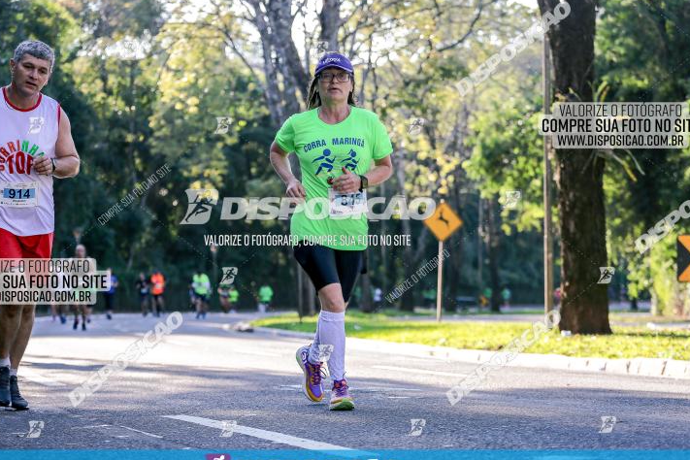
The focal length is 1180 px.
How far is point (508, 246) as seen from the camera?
253 ft

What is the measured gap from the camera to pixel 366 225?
775 cm

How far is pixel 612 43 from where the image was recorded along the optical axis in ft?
110

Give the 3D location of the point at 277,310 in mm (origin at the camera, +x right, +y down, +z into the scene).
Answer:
(-3776, 4449, 65325)

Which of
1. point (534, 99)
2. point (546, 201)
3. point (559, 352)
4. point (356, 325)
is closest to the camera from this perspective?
point (559, 352)

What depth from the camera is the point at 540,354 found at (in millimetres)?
15197

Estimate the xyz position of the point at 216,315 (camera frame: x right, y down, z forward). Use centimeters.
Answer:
(-525, 352, 4816)

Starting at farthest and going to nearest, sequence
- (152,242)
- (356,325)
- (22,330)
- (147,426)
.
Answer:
1. (152,242)
2. (356,325)
3. (22,330)
4. (147,426)

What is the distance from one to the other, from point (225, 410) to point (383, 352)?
39.6 feet

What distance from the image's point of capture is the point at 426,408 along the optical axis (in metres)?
7.24

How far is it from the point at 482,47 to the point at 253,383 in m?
29.0

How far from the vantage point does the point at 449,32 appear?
42.3 meters

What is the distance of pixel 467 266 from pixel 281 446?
66314 millimetres

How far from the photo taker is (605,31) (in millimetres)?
33335

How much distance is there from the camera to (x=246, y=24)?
34.4m

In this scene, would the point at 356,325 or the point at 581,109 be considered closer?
the point at 581,109

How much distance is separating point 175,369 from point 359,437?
238 inches

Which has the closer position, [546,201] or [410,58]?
[546,201]

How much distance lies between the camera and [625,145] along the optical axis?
85.4 feet

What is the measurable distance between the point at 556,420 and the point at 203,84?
29201mm

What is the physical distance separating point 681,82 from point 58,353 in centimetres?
2253

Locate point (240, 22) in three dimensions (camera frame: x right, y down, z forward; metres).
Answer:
(-3.05, -6.04, 34.20)
